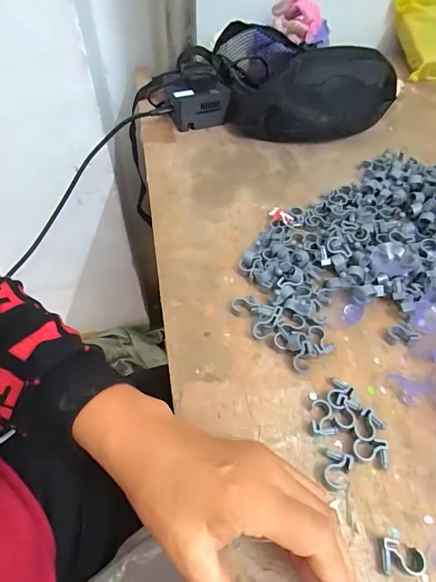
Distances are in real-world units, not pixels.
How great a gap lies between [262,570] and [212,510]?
7.4 cm

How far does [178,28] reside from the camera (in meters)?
0.557

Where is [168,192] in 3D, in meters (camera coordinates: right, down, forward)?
(-0.058, -0.115, 0.449)

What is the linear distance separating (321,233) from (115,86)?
19.86 inches

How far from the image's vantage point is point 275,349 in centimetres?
32.1

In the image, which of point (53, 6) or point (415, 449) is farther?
point (53, 6)

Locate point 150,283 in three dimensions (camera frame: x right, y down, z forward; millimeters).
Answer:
(-200, -23, 1124)

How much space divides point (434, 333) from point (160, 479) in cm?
25.9

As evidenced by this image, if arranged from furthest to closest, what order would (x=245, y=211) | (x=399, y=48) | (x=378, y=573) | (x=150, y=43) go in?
(x=399, y=48) → (x=150, y=43) → (x=245, y=211) → (x=378, y=573)

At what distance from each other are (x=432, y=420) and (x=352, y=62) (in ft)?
1.508

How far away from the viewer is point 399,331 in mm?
328

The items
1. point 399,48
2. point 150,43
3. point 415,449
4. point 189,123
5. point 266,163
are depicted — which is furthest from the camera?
point 399,48

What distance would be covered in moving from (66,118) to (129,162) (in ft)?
0.722

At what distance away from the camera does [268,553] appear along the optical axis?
235mm

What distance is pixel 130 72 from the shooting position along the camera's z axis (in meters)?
0.646

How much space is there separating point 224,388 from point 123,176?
0.647 m

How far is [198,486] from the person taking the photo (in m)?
0.198

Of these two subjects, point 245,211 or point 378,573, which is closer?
point 378,573

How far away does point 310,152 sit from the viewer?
50.8 centimetres

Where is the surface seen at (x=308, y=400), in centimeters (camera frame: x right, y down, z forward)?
(7.0, 8.5, 29.5)

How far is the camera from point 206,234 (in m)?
0.403

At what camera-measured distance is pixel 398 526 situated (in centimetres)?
24.9

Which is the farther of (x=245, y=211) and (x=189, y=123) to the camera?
(x=189, y=123)
